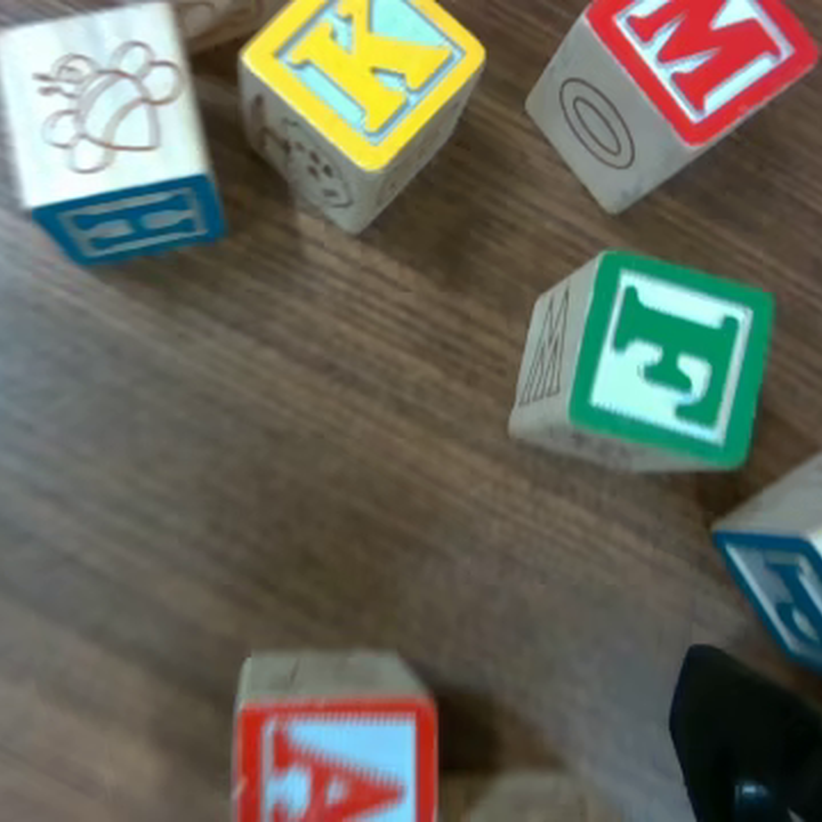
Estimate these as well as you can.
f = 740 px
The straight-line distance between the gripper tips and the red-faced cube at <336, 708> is 0.018 m.
